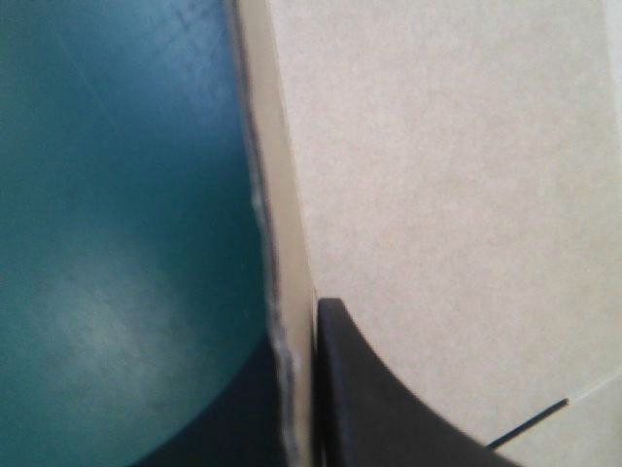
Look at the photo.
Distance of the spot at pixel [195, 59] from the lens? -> It's 8.3 in away.
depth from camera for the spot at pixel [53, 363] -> Roughly 8.8 in from the viewpoint.
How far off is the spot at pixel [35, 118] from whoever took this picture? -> The depth is 8.2 in.
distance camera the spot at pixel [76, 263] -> 8.6 in from the camera.
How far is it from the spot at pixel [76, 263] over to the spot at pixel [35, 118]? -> Around 2.6 in, point to point.
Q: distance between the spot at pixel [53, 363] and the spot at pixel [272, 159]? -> Around 5.4 in.
